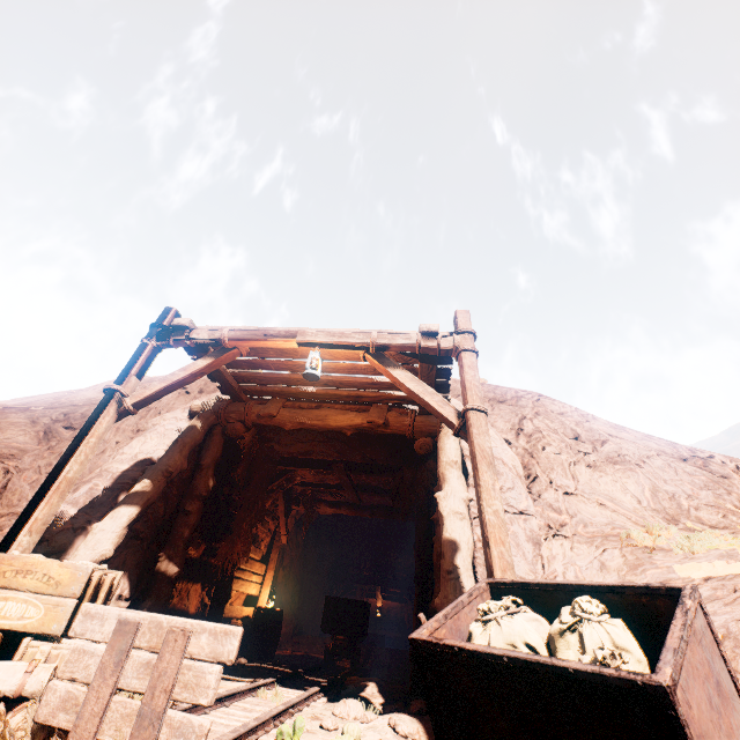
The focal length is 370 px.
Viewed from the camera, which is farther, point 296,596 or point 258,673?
point 296,596

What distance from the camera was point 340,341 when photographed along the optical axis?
5227 millimetres

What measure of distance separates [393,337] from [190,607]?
7575mm

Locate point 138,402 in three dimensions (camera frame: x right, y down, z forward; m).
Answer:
(-3.31, 0.47, 5.29)

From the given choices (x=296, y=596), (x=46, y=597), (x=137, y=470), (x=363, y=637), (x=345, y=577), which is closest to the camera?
(x=46, y=597)

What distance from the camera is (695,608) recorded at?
2055 mm

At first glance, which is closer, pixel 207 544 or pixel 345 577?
pixel 207 544

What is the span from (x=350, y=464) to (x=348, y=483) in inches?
32.4

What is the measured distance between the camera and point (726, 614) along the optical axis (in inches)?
115

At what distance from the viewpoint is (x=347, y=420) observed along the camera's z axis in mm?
7066

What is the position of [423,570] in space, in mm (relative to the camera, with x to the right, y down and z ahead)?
(1086, 4054, 7477)

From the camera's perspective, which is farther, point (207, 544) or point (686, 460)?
point (207, 544)

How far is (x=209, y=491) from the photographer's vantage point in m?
7.07

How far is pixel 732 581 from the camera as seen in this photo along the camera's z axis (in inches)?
131

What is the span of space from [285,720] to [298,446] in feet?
18.6

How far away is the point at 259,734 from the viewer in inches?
125

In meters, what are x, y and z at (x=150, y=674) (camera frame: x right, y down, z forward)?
(-1.37, 1.90, 2.31)

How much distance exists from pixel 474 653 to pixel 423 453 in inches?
186

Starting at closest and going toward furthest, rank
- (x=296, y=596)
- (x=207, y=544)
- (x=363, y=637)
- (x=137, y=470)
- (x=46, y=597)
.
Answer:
(x=46, y=597) → (x=137, y=470) → (x=207, y=544) → (x=363, y=637) → (x=296, y=596)

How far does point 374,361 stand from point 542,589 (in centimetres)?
328

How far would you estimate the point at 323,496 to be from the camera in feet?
39.8

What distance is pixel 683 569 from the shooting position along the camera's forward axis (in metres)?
3.81

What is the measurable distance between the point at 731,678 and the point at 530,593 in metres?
1.12
